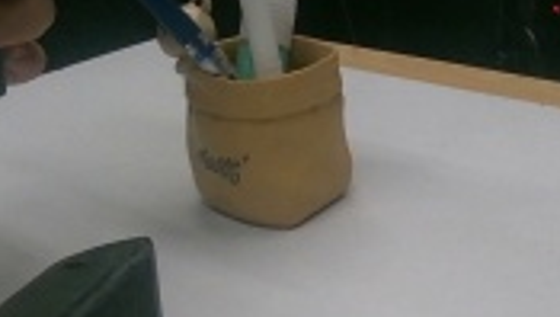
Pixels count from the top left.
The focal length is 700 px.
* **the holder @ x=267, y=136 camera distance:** 32.9 centimetres
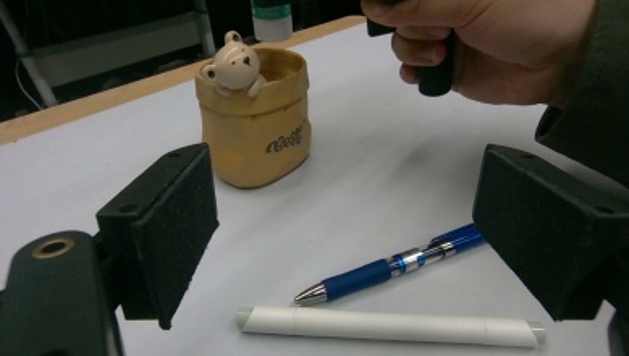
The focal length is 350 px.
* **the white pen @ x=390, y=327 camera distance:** 16.6 centimetres
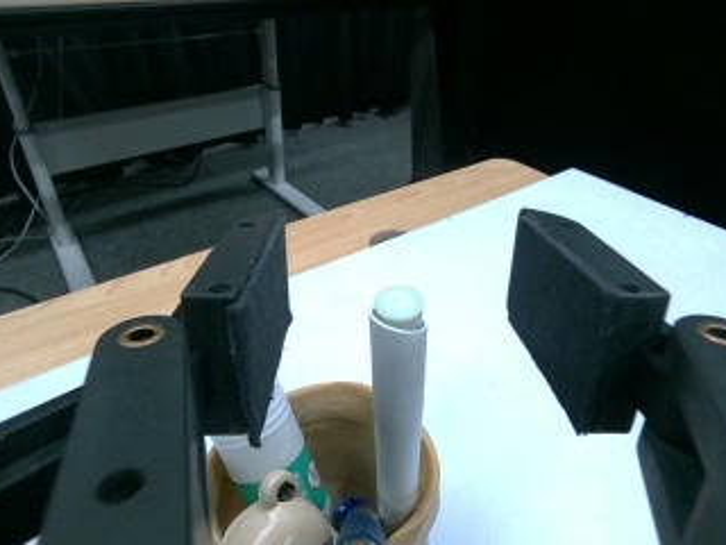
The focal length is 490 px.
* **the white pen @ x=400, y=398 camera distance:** 11.4 centimetres
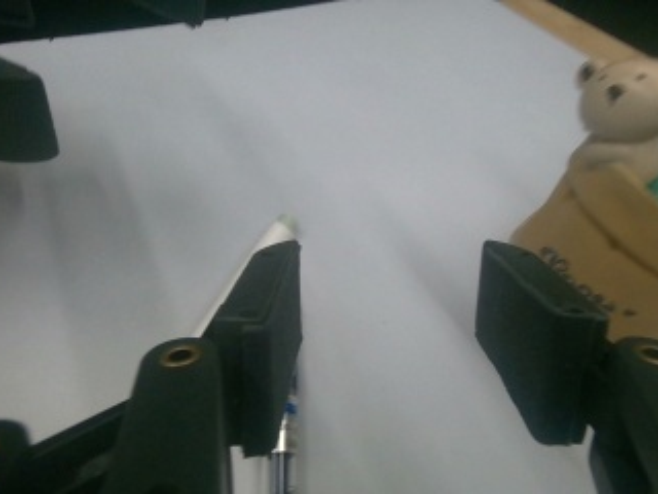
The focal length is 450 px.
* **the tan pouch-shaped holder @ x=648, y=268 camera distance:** 13.4 centimetres
